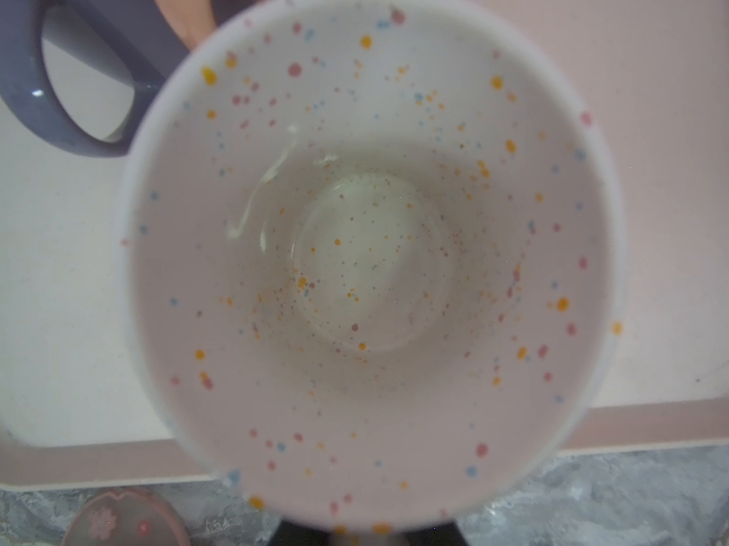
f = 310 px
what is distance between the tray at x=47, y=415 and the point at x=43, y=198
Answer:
10.1 cm
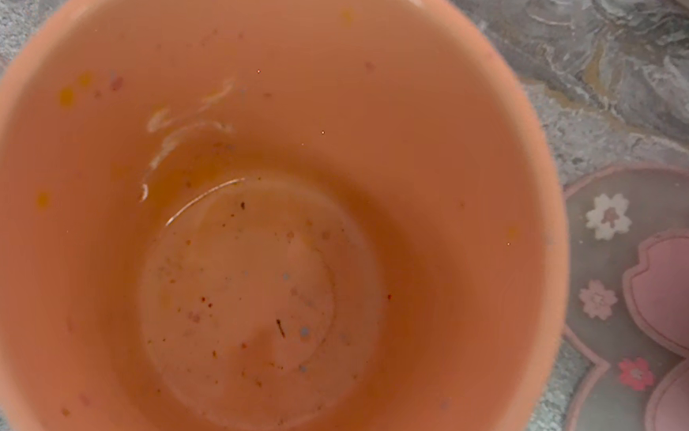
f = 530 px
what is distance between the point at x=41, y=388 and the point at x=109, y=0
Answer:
5.6 cm
